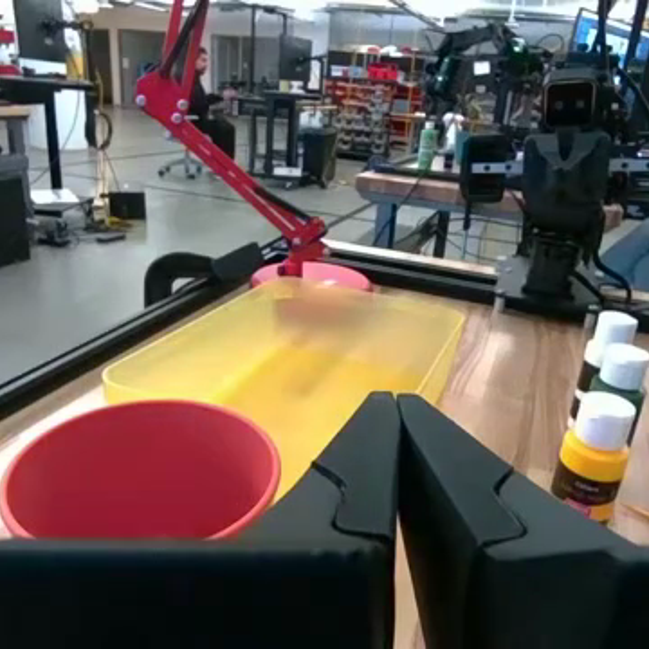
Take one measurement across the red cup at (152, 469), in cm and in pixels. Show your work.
Real size ≈ 8.8 cm
Edge pixels: (8, 469), (278, 469)
Size in the image = 278 − 8 = 270 px
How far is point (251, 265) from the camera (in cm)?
71.8
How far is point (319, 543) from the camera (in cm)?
5.7
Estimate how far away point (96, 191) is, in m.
4.243
